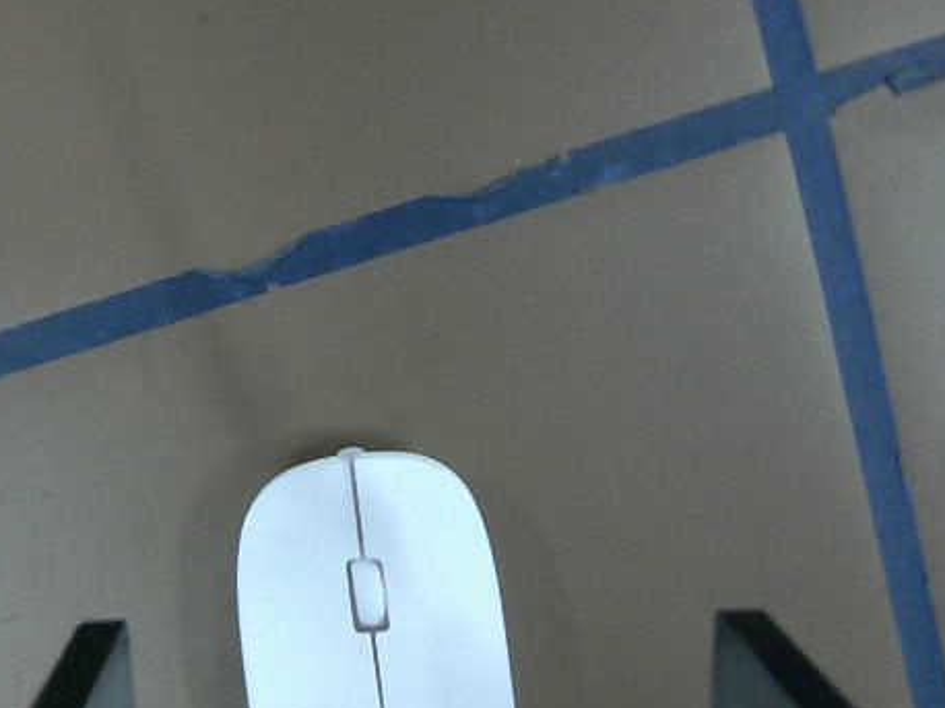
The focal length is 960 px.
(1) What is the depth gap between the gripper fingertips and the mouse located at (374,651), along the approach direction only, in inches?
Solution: 1.7 inches.
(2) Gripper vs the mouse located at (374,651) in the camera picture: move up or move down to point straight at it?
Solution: Down.
